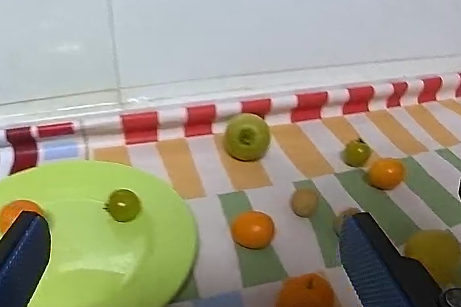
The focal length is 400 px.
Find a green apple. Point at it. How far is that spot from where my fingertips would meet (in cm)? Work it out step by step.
Where the fingertips would meet: pixel (193, 212), depth: about 13.1 cm
Green apple: pixel (246, 137), depth: about 41.5 cm
Forward = object depth - fingertip depth = 41.5 - 13.1 = 28.4 cm
Right of the fingertips: about 5.3 cm
Down from the fingertips: about -0.3 cm
Distance = sqrt(forward^2 + right^2 + down^2) = sqrt(28.4^2 + 5.3^2 + (-0.3)^2) = 28.9 cm
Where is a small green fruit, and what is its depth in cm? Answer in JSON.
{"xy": [124, 204], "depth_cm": 33.5}
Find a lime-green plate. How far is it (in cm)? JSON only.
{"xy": [80, 292], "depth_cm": 27.0}
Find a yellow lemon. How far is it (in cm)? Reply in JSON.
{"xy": [436, 252], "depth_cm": 24.1}
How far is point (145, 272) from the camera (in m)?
0.28
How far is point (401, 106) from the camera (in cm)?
52.3
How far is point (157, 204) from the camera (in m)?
0.35
